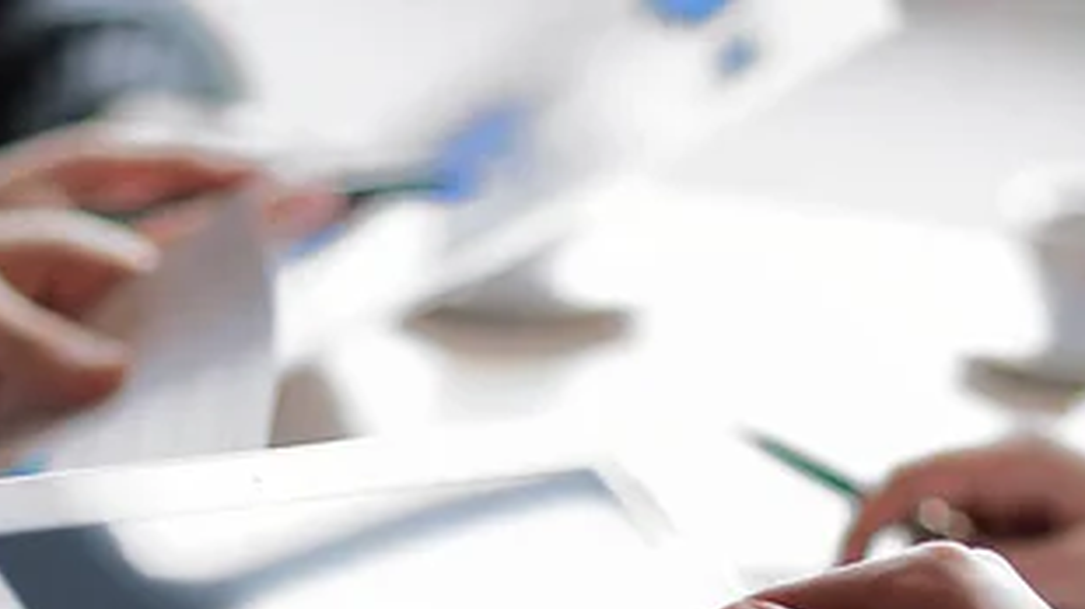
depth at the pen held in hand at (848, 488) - 4 feet
